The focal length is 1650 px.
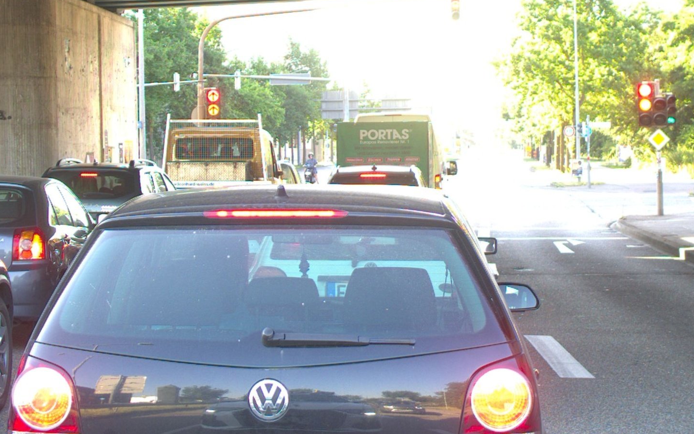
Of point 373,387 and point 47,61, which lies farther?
point 47,61

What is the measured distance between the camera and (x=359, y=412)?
434cm

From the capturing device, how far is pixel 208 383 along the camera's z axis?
173 inches

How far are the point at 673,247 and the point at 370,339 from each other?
1063 inches

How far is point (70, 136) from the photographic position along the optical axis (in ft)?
100

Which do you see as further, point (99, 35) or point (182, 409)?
point (99, 35)

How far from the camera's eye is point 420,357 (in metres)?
4.44

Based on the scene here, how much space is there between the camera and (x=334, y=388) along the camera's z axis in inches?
173

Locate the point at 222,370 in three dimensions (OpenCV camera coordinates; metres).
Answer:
(-0.33, 0.40, 4.34)

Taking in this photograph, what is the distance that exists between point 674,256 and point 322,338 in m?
24.3

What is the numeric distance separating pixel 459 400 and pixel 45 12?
26717mm

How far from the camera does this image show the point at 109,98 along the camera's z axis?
33.8m

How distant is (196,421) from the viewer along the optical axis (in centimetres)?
439

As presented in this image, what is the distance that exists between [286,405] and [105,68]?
29.7 meters

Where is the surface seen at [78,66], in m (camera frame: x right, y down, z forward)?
(-5.09, -2.84, 31.21)

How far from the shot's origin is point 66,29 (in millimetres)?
30462

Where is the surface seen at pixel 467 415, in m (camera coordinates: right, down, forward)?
(0.33, 0.54, 4.52)

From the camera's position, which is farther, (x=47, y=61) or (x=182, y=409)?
(x=47, y=61)

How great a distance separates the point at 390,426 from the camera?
176 inches

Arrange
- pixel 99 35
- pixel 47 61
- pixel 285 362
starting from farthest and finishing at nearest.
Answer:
pixel 99 35, pixel 47 61, pixel 285 362

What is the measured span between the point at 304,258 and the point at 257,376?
1.34ft

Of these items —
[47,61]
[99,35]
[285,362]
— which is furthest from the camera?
[99,35]

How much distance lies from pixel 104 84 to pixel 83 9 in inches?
85.0
